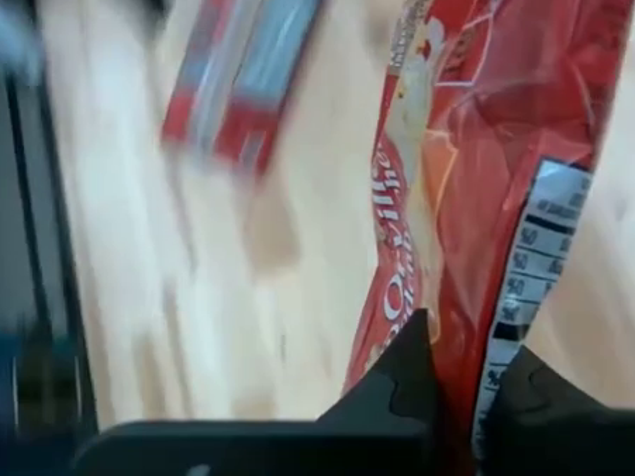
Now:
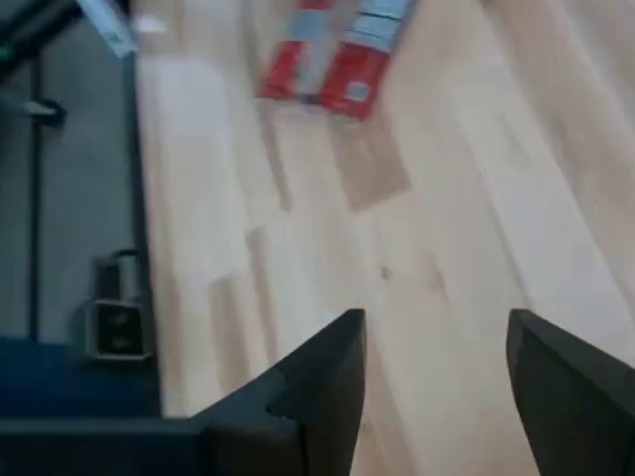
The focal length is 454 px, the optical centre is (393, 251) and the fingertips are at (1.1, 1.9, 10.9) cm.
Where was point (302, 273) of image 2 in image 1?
[211, 342]
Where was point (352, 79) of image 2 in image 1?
[246, 133]
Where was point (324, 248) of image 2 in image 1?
[230, 315]
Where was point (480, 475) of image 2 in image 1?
out of view
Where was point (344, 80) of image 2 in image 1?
[238, 134]
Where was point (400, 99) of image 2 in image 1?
[296, 156]
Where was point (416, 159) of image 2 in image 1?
[308, 224]
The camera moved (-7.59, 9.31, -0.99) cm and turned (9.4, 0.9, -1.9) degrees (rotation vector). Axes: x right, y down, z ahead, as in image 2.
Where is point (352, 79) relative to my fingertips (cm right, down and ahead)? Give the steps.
Match in image 1: (246, 133)
Lens distortion: small
Without the rotation = (246, 133) rotated by (-9.4, -0.9, 1.9) degrees = (245, 205)
Disparity in y = 205 - 79 = 126 px
Pixels from centre = 205 - 251 = -46 px
Depth = (focal length × move down - pixels from centre × move ahead) / disparity = (454 × 9.31 - (-46) × (-0.99)) / 126 = (4226.74 - 45.54) / 126 = 4181.2 / 126 = 33.2 cm
Right of the camera = (x - centre x) × depth / focal length = (352 - 393) × 33.2 / 454 = -3.0 cm
Down from the camera = (y - centre y) × depth / focal length = (79 - 251) × 33.2 / 454 = -12.6 cm
Offset = (right, down, depth) - fingertips = (-3.0, -12.6, 33.2) - (1.1, 1.9, 10.9) = (-4.1, -14.5, 22.3) cm
Between the fingers? no
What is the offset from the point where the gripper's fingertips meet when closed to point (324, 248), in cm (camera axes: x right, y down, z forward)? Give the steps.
Match in image 1: (230, 315)
Lens distortion: small
Without the rotation = (230, 315) rotated by (-9.4, -0.9, 1.9) degrees = (212, 388)
Disparity in y = 388 - 248 = 140 px
Pixels from centre = 388 - 251 = 137 px
Depth = (focal length × move down - pixels from centre × move ahead) / disparity = (454 × 9.31 - 137 × (-0.99)) / 140 = (4226.74 - (-135.63)) / 140 = 4362.37 / 140 = 31.2 cm
Right of the camera = (x - centre x) × depth / focal length = (324 - 393) × 31.2 / 454 = -4.7 cm
Down from the camera = (y - centre y) × depth / focal length = (248 - 251) × 31.2 / 454 = -0.2 cm
Offset = (right, down, depth) - fingertips = (-4.7, -0.2, 31.2) - (1.1, 1.9, 10.9) = (-5.8, -2.1, 20.3) cm
Between the fingers? no
